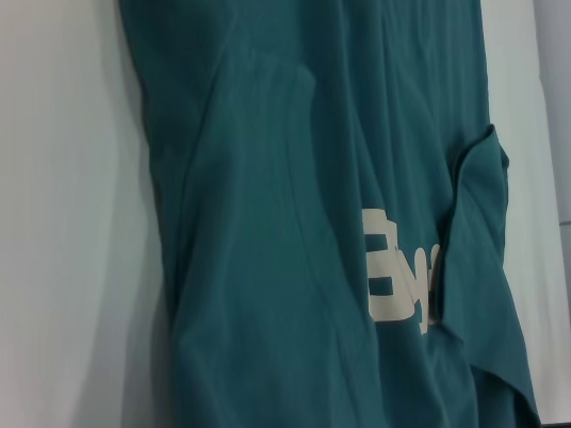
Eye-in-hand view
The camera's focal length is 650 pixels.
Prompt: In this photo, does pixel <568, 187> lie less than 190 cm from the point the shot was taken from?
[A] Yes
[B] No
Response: A

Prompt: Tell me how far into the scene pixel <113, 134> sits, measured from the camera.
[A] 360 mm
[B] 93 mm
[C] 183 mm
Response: C

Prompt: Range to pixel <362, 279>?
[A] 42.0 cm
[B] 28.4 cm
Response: B

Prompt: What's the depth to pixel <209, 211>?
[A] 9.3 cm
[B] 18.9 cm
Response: B

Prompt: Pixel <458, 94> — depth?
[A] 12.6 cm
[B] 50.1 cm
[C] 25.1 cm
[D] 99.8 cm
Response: B

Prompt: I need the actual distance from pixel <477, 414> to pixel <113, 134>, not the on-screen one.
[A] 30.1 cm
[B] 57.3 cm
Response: A

